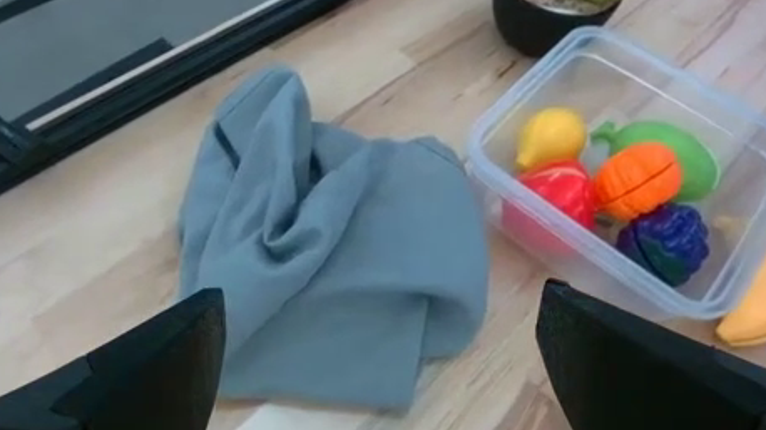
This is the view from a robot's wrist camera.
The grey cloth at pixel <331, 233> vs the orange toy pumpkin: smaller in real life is the orange toy pumpkin.
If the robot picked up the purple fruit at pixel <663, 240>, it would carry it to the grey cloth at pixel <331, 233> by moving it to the left in the frame.
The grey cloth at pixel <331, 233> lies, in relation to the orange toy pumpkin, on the left side of it in the image.
